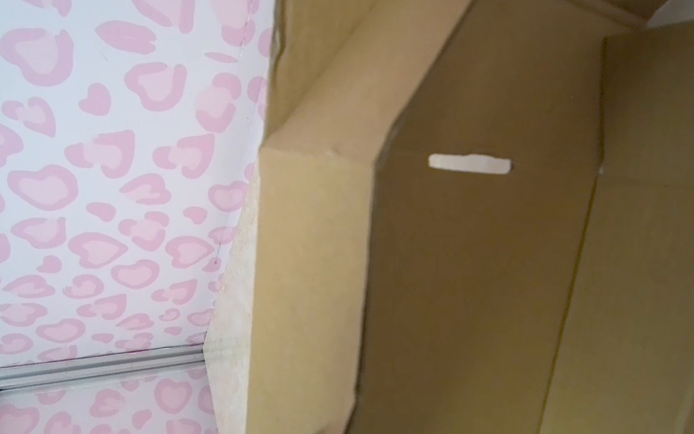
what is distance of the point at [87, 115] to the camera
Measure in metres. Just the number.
0.450
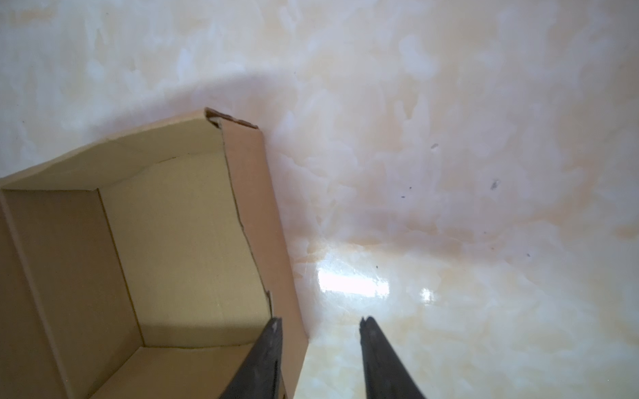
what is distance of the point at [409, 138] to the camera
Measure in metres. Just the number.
0.136
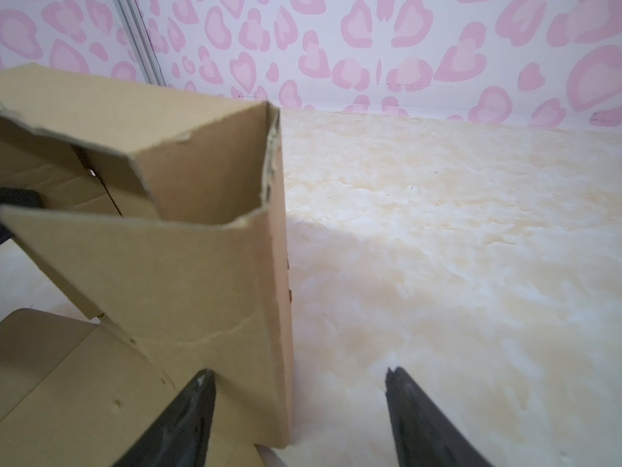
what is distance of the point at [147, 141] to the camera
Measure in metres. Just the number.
0.066
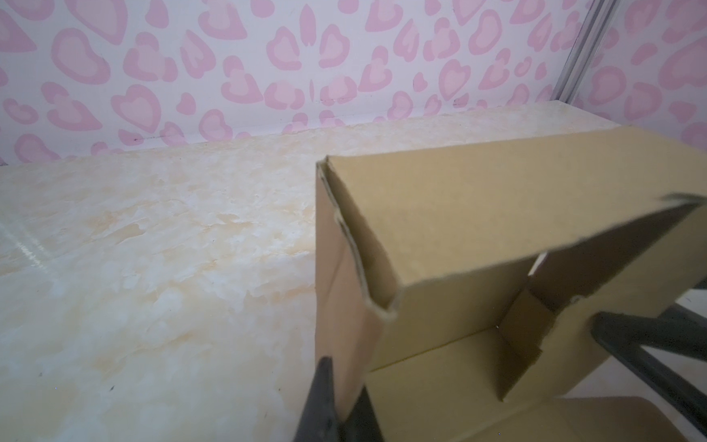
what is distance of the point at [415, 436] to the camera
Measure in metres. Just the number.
0.168
